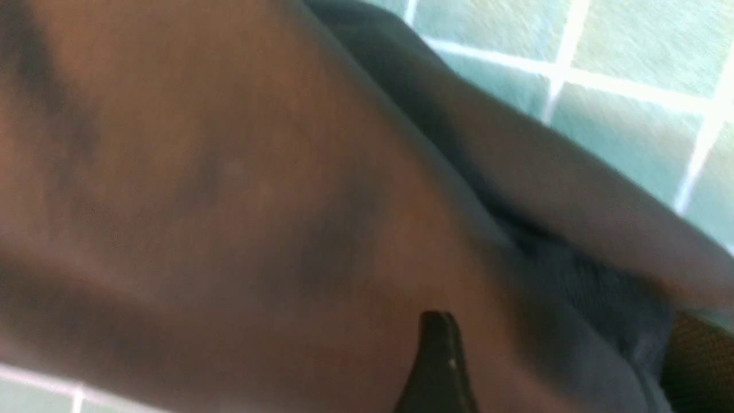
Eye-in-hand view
Operator: What distance separates the spot at (606, 31) from the camera in inches? A rough figure will do.
Robot: About 6 in.
Operator: Distance from the spot at (606, 31) to the spot at (676, 187) in inches? A rough figure will do.
Robot: That's roughly 2 in.
Operator: What's the depth of the spot at (713, 30) in this frame in inches? A rough figure will do.
Robot: Somewhere near 6 in.
